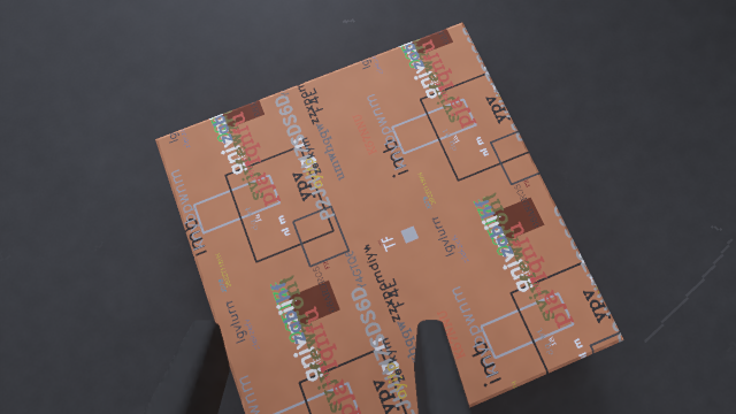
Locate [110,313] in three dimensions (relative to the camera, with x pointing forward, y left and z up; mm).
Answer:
(137, 73, -30)

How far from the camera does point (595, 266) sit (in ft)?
0.452

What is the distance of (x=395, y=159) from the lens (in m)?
0.120

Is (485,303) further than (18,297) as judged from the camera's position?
No

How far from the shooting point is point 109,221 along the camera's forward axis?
0.143 meters

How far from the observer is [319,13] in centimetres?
15.7

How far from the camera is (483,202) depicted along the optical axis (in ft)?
0.384

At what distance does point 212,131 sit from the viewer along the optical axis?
0.401ft

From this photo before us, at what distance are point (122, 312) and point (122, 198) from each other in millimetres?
33

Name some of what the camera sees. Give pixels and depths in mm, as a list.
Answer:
- box (381,236): 116 mm

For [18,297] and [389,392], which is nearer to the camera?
[389,392]

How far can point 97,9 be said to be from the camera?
159 millimetres

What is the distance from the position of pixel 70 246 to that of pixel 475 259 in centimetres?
11.6

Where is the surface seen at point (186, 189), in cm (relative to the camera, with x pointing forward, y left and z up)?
(11.9, 4.5, 0.4)

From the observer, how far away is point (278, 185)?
0.390 feet

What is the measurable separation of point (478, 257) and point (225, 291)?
0.197 ft

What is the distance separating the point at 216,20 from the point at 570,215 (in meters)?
0.126

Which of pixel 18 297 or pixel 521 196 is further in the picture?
pixel 18 297
